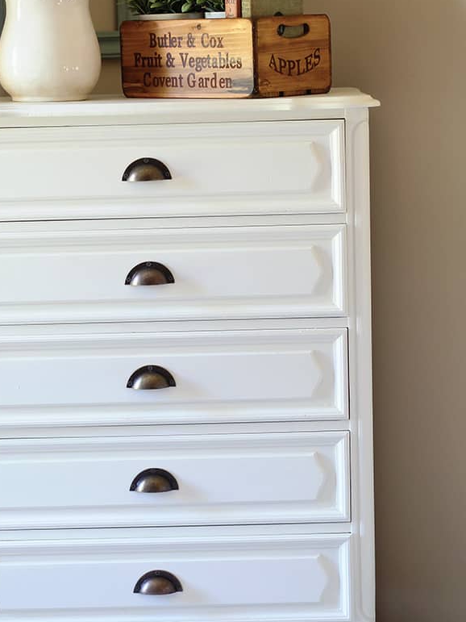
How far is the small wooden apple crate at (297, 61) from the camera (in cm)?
394.3
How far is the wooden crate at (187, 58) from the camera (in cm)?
398.5
